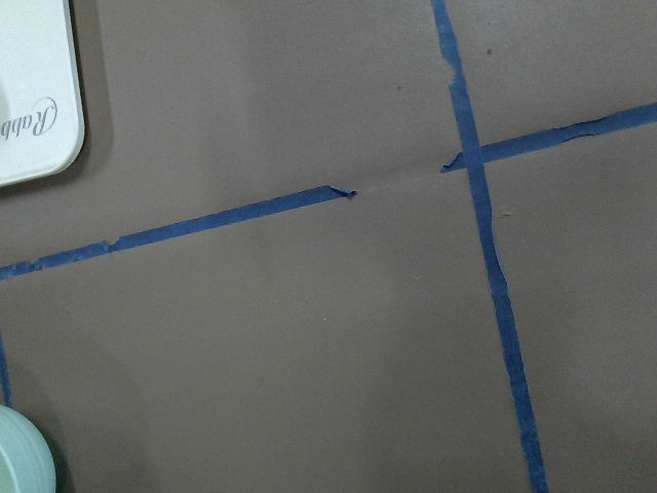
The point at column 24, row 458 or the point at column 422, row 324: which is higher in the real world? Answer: the point at column 24, row 458
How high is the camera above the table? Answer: 29.5cm
